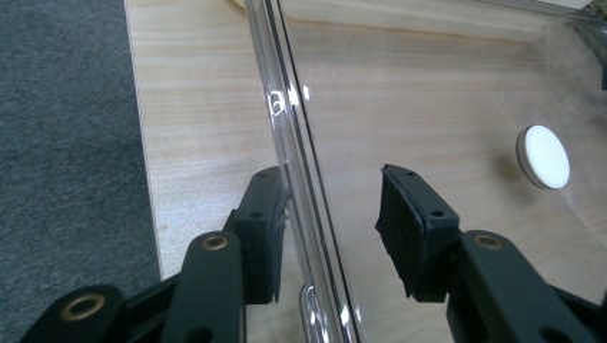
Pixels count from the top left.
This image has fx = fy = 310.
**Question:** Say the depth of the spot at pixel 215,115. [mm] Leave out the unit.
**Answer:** 126

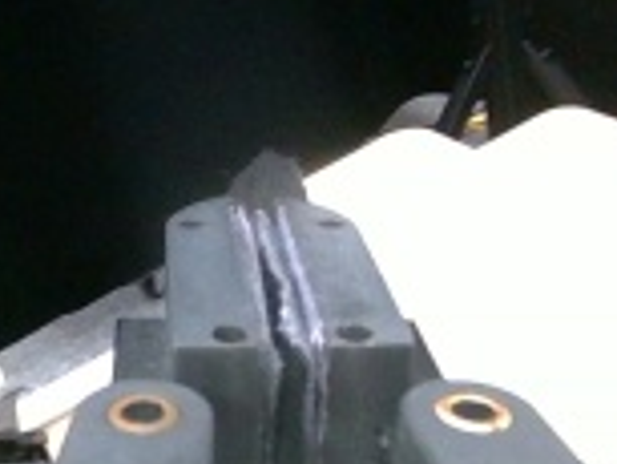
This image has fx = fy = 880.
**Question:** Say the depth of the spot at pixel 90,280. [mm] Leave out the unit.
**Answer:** 1554

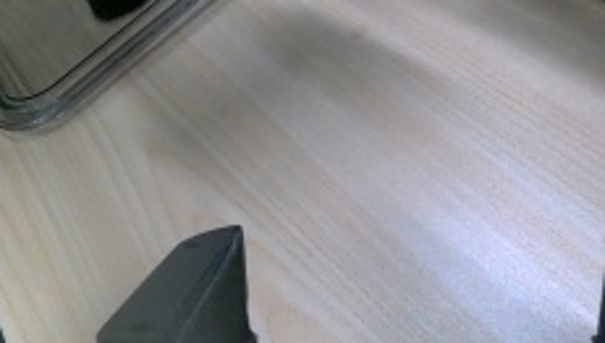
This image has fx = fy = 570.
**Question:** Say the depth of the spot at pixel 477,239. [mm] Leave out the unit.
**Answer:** 137

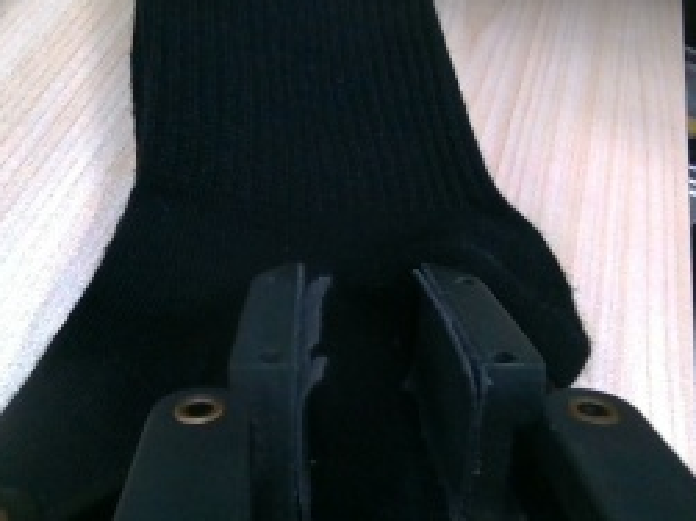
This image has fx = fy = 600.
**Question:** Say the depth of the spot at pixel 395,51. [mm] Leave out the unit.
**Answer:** 153

